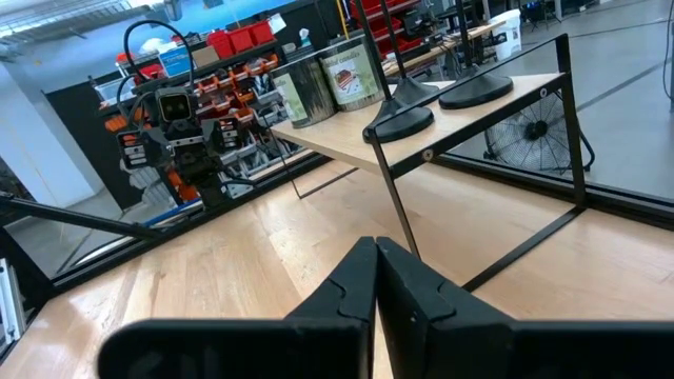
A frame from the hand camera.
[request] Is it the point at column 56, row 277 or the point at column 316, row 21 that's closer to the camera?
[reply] point at column 56, row 277
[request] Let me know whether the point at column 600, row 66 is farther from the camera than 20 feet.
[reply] No
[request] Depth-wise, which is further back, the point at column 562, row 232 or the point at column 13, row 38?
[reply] point at column 13, row 38
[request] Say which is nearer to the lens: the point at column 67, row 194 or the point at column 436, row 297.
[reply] point at column 436, row 297
